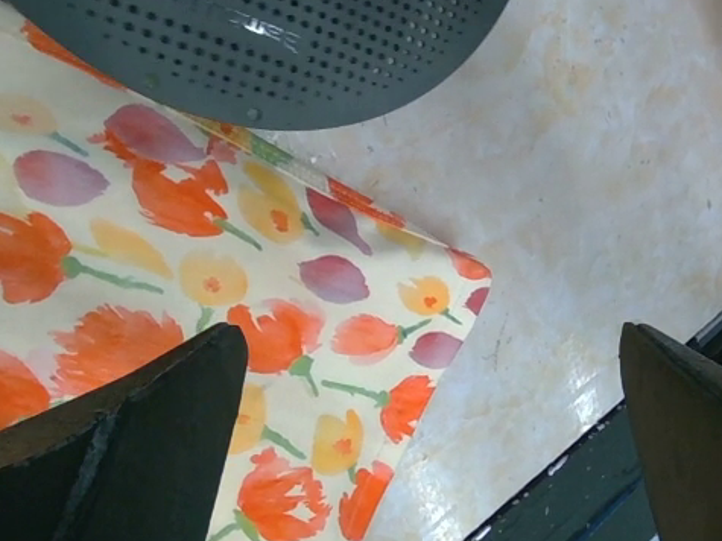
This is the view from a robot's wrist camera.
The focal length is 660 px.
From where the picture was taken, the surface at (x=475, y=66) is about 30.9cm away.
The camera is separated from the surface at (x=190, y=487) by 12.0cm.
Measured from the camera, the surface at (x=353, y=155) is 28.6cm away.
